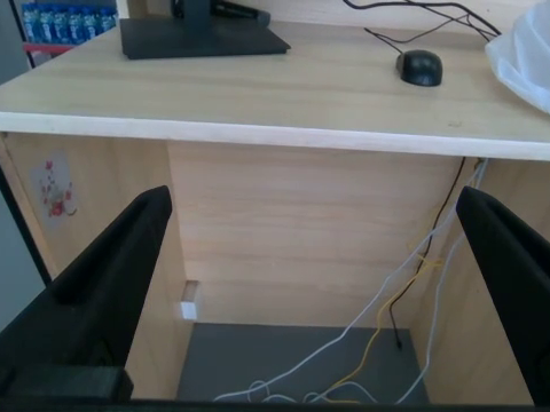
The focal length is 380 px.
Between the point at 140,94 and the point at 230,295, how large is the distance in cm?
92.5

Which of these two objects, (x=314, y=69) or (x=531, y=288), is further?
(x=314, y=69)

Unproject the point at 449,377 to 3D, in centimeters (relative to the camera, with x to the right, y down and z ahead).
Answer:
(48.3, 47.4, 100.0)

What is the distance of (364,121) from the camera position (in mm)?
353

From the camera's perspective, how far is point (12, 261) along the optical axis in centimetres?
135.9

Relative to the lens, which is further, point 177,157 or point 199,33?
point 177,157

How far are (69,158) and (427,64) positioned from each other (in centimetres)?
47.3

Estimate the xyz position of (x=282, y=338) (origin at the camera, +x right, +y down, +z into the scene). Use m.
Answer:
(0.026, 0.444, 1.241)

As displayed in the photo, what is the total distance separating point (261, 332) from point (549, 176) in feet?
3.07

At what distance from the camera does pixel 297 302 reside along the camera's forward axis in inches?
48.13

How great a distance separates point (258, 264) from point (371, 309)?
42.1 centimetres

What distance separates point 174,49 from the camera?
0.50 metres

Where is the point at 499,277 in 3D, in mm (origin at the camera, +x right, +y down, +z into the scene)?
(65, 21, 105)

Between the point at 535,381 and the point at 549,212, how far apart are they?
2.424ft

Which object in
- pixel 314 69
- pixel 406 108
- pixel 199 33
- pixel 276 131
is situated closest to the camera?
pixel 276 131

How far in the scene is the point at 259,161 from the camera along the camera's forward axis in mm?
910

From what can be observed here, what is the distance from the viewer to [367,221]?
3.334 feet

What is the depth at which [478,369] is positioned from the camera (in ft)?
2.86

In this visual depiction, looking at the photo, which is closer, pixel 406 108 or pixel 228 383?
pixel 406 108

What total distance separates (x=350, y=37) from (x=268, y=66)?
25.1 centimetres

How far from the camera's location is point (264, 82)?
17.24 inches

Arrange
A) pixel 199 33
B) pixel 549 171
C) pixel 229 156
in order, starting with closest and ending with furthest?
pixel 199 33 → pixel 549 171 → pixel 229 156

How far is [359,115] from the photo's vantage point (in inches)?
14.48
